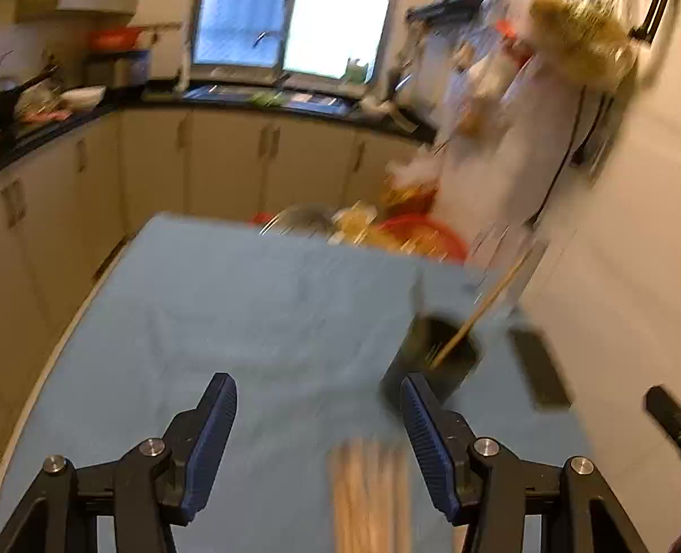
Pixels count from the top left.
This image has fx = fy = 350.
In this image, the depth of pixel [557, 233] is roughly 662 millimeters.
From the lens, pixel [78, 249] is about 1119 millimeters away.
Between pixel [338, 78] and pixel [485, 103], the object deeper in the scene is pixel [338, 78].
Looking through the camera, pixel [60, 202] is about 923 millimeters away.
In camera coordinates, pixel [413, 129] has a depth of 1437 millimeters.
